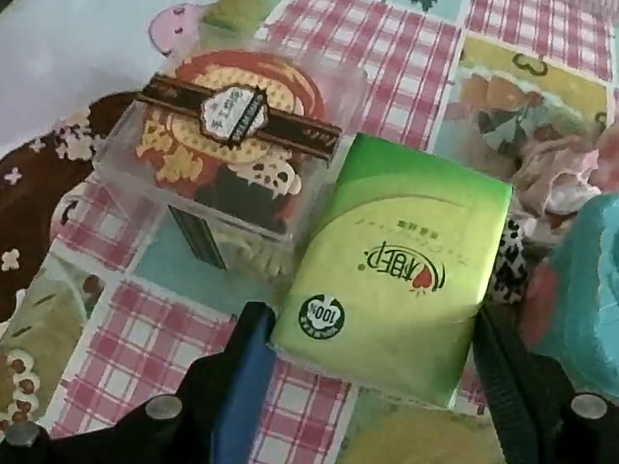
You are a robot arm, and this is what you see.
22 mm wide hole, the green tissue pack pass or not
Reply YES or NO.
NO

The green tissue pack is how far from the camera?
115 mm

